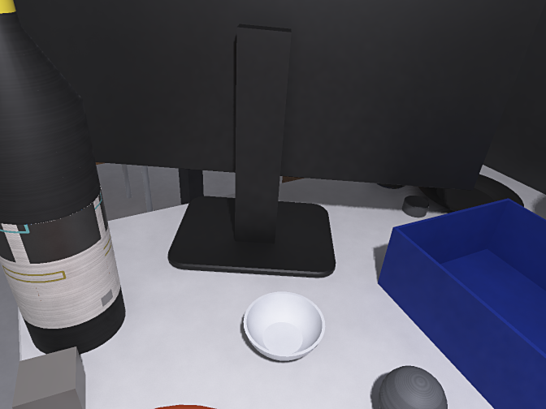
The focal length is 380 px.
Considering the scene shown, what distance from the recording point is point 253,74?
411mm

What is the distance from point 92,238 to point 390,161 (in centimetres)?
35.0

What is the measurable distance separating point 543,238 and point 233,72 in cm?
44.1

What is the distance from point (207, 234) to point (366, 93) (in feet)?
0.92

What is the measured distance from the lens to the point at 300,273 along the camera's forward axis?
0.49 meters

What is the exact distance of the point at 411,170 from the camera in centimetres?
49.2

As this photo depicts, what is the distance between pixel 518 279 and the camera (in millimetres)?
504

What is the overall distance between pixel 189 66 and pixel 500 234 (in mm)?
475

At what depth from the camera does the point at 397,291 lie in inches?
17.85

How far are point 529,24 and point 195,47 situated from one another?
1.180ft

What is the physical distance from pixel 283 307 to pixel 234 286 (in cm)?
7.4

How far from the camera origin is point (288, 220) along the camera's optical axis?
581 millimetres

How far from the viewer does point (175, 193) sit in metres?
2.36

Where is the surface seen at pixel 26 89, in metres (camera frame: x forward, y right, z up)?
(0.264, -0.163, 0.076)

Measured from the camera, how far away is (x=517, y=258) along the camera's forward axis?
0.52 meters

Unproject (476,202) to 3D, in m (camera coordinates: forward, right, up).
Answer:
(0.675, 0.368, 0.003)

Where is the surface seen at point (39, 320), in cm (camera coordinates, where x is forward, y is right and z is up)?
(35.4, -20.7, -10.4)

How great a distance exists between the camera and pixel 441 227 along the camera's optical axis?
478mm
